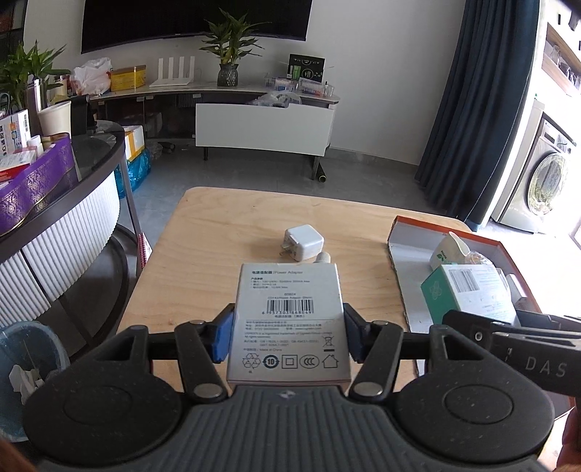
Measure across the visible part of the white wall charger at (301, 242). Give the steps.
Physical span ~ 4.6 cm
Endpoints: (290, 255), (314, 229)
Apparent span = sqrt((314 - 290)**2 + (255 - 229)**2) = 35 px
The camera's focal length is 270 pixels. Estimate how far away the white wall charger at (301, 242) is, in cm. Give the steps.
Distance = focal length * physical span / apparent span = 270 * 4.6 / 35 = 35.5 cm
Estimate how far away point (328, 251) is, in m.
0.36
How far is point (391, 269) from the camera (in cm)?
35.2
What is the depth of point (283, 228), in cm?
38.9
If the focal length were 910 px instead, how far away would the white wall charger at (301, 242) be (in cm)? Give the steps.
Distance = focal length * physical span / apparent span = 910 * 4.6 / 35 = 119.6 cm
